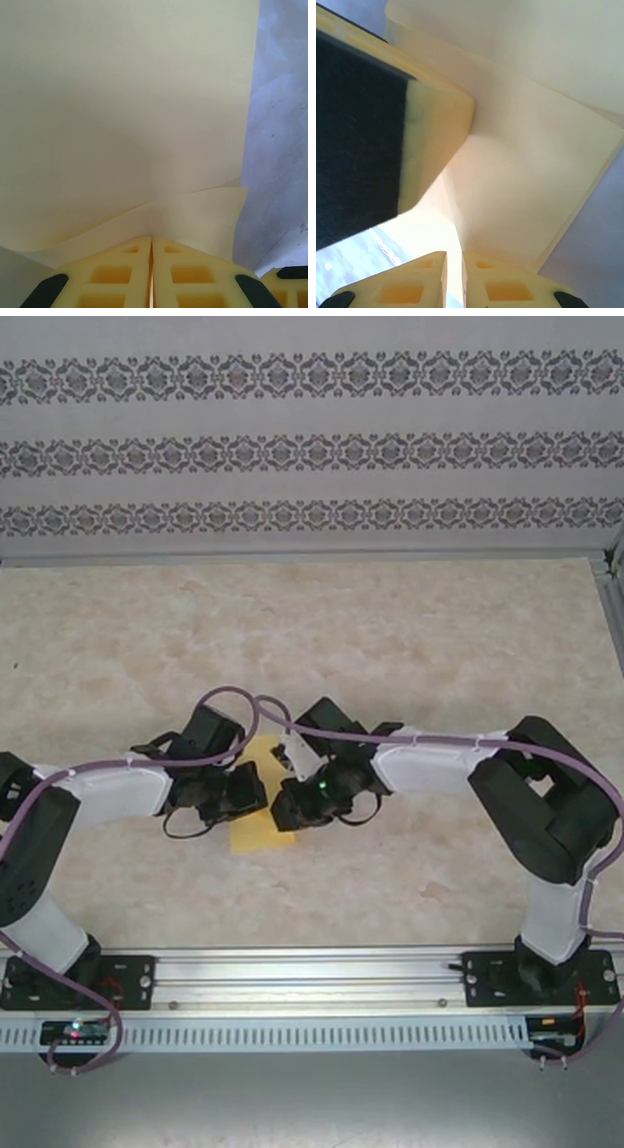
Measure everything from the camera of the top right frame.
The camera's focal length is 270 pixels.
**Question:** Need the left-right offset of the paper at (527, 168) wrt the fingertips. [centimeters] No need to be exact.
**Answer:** right 2 cm

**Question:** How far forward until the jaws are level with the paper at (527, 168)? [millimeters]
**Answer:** 6 mm

